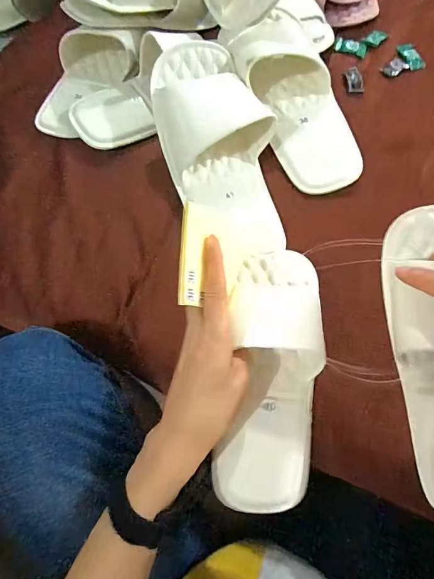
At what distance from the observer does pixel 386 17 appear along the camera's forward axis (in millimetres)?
524

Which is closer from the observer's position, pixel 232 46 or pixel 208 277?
pixel 208 277

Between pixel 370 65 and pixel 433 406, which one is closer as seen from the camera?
pixel 433 406

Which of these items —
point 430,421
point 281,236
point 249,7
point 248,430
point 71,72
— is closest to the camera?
point 430,421

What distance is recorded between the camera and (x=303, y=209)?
0.397 metres

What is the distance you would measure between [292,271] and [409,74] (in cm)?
35.0

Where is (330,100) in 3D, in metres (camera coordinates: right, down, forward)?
(0.137, -0.228, 0.431)

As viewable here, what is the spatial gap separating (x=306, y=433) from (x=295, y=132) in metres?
0.331

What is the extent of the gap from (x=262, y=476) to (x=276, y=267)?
18.9 cm

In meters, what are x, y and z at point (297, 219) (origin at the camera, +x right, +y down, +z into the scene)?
(0.088, -0.076, 0.390)

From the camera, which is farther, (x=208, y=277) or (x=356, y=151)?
(x=356, y=151)

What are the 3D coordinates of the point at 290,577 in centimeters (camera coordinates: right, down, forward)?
(7.5, 29.3, 36.3)

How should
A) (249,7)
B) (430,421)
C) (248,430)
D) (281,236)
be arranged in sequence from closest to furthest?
(430,421), (248,430), (281,236), (249,7)

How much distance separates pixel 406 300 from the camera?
0.865ft

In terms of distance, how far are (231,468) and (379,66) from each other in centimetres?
52.6

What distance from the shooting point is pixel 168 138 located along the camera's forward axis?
394 mm

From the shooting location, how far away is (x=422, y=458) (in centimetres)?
26.1

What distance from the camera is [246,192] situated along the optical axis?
0.400 m

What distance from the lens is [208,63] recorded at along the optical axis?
1.362 feet

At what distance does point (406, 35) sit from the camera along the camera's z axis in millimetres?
509

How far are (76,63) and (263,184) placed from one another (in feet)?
1.007

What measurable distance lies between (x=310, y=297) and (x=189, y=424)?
0.163m

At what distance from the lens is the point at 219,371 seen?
0.274 metres
